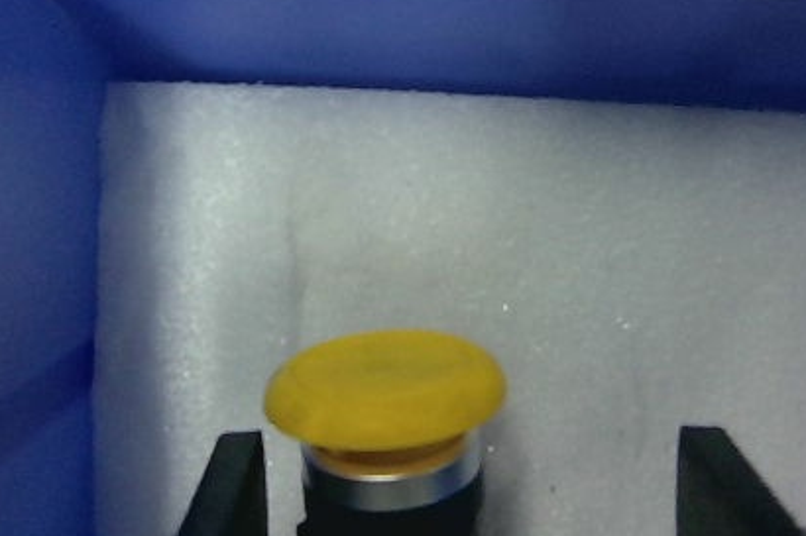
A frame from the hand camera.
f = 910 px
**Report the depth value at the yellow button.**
13.7 cm.

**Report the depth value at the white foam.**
17.1 cm.

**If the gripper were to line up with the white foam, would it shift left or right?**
Right.

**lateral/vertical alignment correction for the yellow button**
1.4 cm left / 2.3 cm up.

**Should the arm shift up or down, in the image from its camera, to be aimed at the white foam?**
Up.

